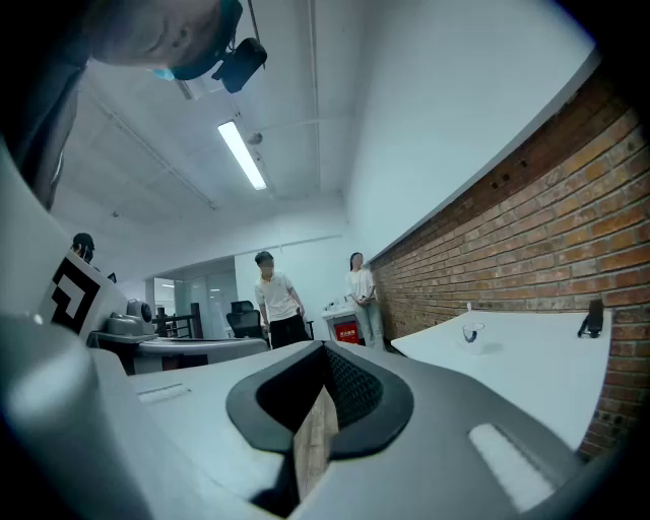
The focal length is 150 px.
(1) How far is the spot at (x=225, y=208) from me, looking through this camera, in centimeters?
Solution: Around 308.2 centimeters.
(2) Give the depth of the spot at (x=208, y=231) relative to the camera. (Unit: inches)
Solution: It's 118.0 inches away.
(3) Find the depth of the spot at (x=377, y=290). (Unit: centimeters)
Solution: The spot at (x=377, y=290) sits about 253.0 centimeters away.
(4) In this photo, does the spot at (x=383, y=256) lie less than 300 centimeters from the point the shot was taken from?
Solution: yep
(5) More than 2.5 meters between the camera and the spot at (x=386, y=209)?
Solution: nope
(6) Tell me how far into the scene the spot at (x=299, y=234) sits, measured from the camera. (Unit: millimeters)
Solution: The depth is 2986 millimeters.
